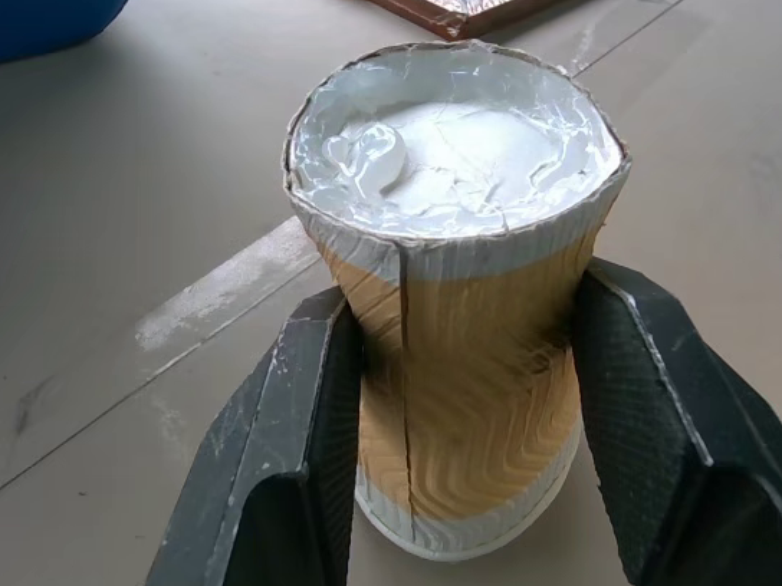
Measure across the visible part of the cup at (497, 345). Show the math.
Physical size ≈ 11.0 cm
Endpoints: (427, 43), (537, 518)
Apparent size = √((537 − 427)² + (518 − 43)²) = 488 px
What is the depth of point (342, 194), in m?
0.088
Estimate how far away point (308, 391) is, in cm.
7.1
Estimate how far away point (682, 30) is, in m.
0.369
